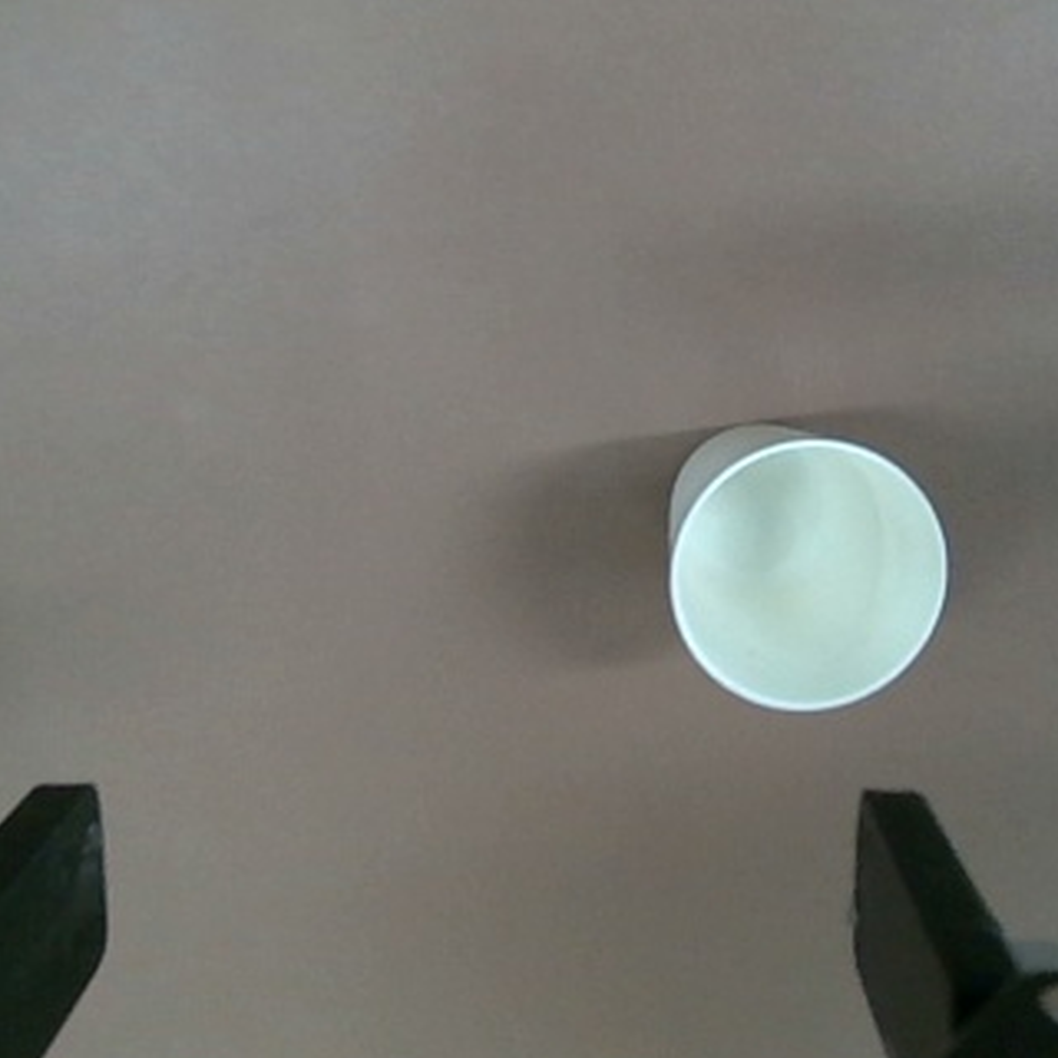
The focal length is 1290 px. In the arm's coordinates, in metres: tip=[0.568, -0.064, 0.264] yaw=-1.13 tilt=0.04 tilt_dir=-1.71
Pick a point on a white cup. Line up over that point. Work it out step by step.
White cup: pixel (808, 543)
Where the gripper would land: (505, 474)
Gap right in the picture ≈ 0.102 m
Gap up in the picture ≈ -0.026 m
Picture right, in the arm's axes = (cos(yaw), sin(yaw)) = (cos(-1.13), sin(-1.13)) = (0.427, -0.904)
Picture up, in the arm's axes = (-sin(yaw), cos(yaw)) = (0.904, 0.427)
Move = gap right × picture right + gap up × picture up = 0.102 × (0.427, -0.904) + (-0.026) × (0.904, 0.427) = (0.020, -0.103) m
Target = tip + move = (0.568, -0.064) + (0.020, -0.103) = (0.588, -0.167) m
Length of the move = √(0.020² + (-0.103)²) = 0.105 m
Lined up before moving (within 0.02 m)? 0.105 ≥ 0.02, so no
